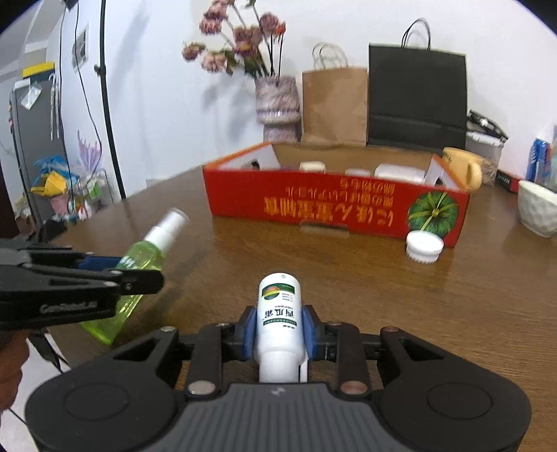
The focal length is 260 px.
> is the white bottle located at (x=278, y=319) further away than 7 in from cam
no
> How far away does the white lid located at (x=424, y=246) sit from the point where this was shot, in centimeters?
Depth: 23.1 cm.
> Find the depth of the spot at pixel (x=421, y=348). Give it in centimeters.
Its depth is about 7.4 cm.
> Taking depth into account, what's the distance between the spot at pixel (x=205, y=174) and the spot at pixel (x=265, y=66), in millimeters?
It's about 586 mm.
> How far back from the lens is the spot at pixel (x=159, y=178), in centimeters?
It's about 123.5 cm away.
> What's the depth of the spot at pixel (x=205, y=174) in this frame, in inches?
12.6 in from the camera.
